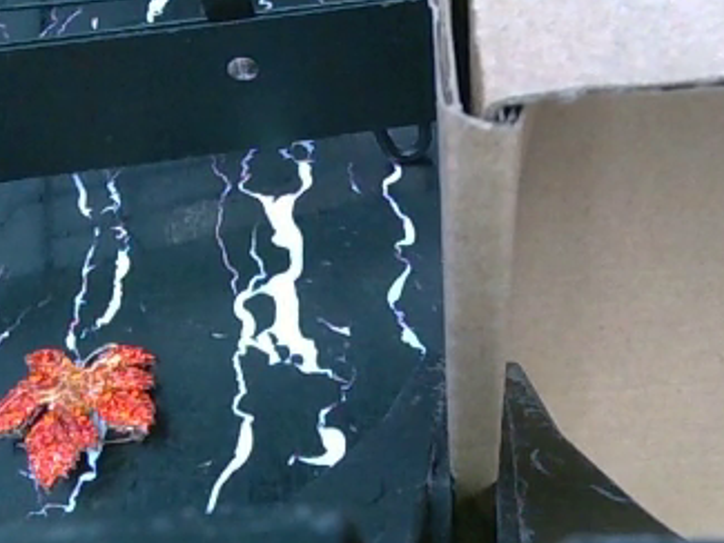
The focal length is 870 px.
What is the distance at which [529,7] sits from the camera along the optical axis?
7.8 centimetres

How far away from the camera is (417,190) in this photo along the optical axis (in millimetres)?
282

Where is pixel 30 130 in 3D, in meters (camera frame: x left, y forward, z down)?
(0.089, 0.252, -0.039)

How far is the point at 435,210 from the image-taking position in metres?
0.279

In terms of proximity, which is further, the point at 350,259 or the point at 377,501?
the point at 350,259

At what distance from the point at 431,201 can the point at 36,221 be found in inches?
5.02

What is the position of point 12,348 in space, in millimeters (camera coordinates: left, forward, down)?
(103, 277, 23)

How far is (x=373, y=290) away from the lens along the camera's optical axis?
0.881 feet

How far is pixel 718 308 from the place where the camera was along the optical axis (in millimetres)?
151

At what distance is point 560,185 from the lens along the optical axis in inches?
5.71

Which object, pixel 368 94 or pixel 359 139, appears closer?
pixel 368 94

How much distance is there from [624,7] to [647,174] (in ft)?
0.216

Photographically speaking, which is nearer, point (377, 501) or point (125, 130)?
point (377, 501)

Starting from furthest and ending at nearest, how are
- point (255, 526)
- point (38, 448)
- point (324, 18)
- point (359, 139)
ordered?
point (359, 139) > point (38, 448) > point (324, 18) > point (255, 526)

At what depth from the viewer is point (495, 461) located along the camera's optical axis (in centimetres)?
8.8

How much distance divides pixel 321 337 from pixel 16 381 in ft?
0.295

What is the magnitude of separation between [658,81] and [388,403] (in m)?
0.191

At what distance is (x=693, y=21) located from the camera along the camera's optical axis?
0.074 metres

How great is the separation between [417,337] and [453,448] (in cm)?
17.1

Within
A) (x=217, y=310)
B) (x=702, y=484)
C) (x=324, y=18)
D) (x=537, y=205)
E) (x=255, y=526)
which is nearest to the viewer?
(x=255, y=526)

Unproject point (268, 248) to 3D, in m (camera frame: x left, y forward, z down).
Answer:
(0.028, 0.281, -0.007)

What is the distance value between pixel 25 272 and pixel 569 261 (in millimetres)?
197

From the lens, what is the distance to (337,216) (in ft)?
0.926
